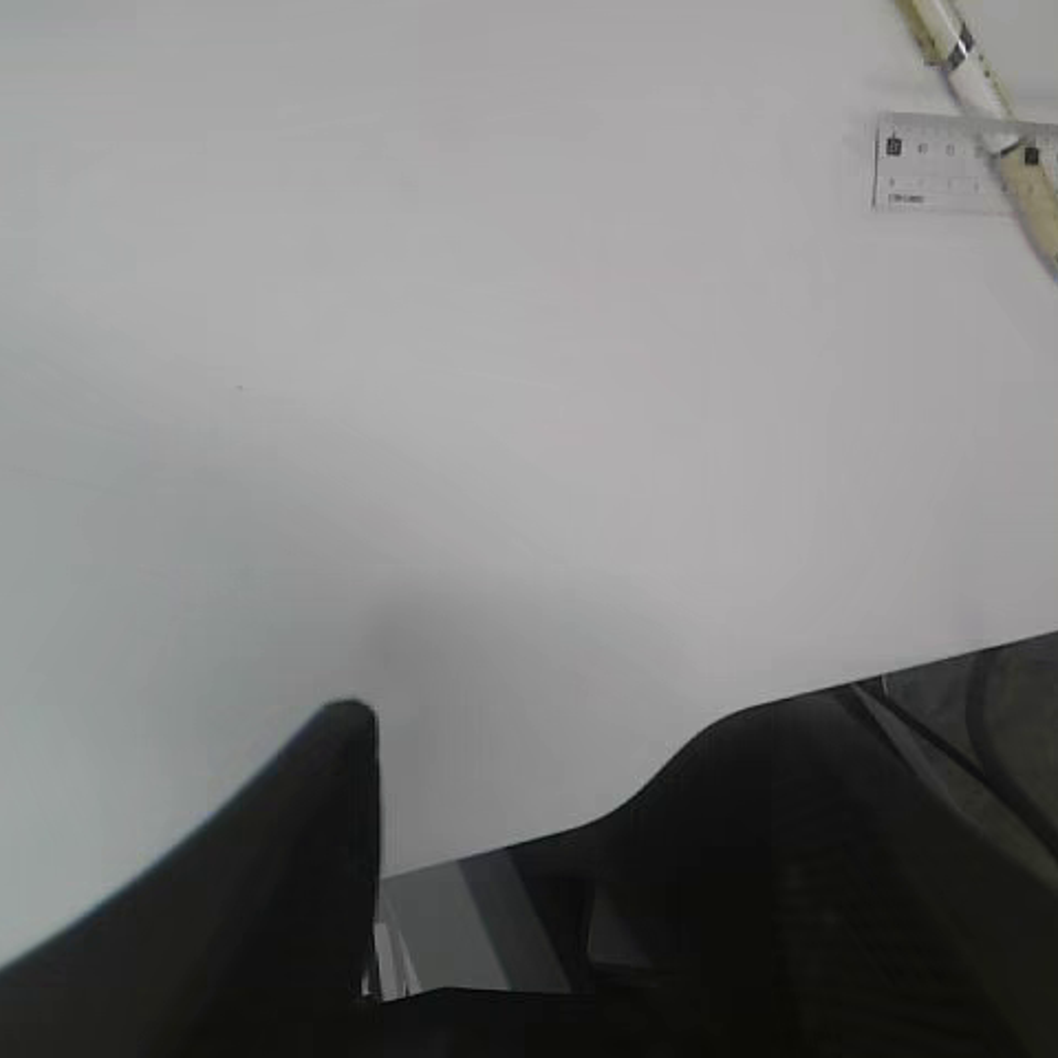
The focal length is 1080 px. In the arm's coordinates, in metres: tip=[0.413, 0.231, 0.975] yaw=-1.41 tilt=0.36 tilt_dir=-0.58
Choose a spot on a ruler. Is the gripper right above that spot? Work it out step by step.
Ruler: pixel (929, 170)
Where the gripper would land: (394, 528)
Offset right in the picture ≈ 0.175 m
Offset up in the picture ≈ 0.115 m
Picture right, in the arm's axes = (cos(yaw), sin(yaw)) = (cos(-1.41), sin(-1.41)) = (0.160, -0.987)
Picture up, in the arm's axes = (-sin(yaw), cos(yaw)) = (0.987, 0.160)
Move = offset right × picture right + offset up × picture up = 0.175 × (0.160, -0.987) + 0.115 × (0.987, 0.160) = (0.142, -0.154) m
New position = tip + move = (0.413, 0.231) + (0.142, -0.154) = (0.555, 0.077) m
Length of the move = √(0.142² + (-0.154)²) = 0.209 m
Lined up (within 0.02 m)? 0.209 ≥ 0.02, so no
